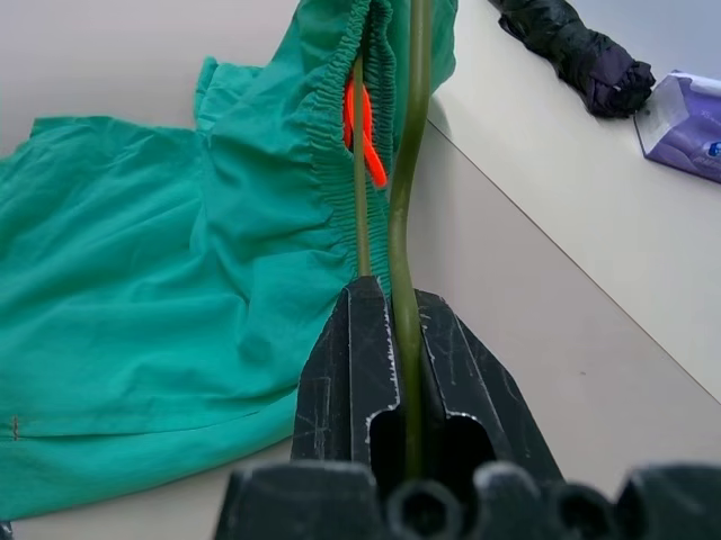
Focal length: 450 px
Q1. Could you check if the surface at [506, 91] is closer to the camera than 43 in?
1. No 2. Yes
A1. 2

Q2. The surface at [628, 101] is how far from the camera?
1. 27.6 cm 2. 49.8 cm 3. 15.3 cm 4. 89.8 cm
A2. 2

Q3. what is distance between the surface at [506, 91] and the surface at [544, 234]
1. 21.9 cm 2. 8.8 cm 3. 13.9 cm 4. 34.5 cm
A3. 1

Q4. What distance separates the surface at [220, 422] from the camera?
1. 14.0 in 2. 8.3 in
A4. 2

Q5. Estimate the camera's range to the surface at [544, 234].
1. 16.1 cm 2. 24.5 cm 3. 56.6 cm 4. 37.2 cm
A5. 4

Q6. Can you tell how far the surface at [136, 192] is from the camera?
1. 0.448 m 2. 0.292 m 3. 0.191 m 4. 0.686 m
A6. 2

